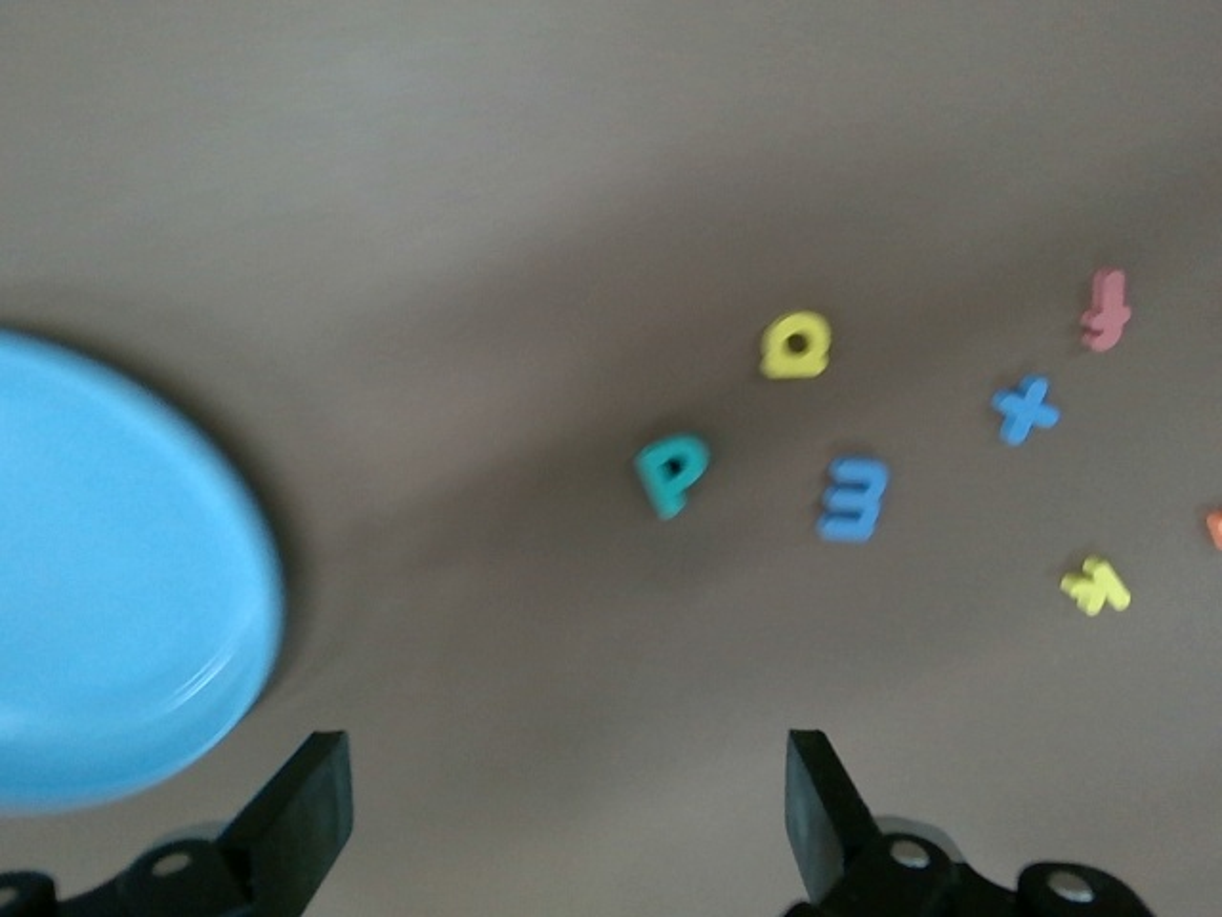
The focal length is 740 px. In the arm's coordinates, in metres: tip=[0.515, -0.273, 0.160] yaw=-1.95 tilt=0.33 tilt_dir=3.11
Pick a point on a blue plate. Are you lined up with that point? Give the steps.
Blue plate: pixel (115, 595)
Going straight down, the gripper lands at: (546, 469)
Gap right in the picture: about -0.177 m
Gap up in the picture: about -0.038 m
Picture right, in the arm's axes = (cos(yaw), sin(yaw)) = (cos(-1.95), sin(-1.95)) = (-0.370, -0.929)
Picture up, in the arm's axes = (-sin(yaw), cos(yaw)) = (0.929, -0.370)
Move = gap right * picture right + gap up * picture up = -0.177 * (-0.370, -0.929) + (-0.038) * (0.929, -0.370) = (0.030, 0.178) m
New position = tip + move = (0.515, -0.273) + (0.030, 0.178) = (0.545, -0.095) m
Length of the move = sqrt(0.030^2 + 0.178^2) = 0.181 m
Lined up (within 0.02 m)? 0.181 >= 0.02, so no
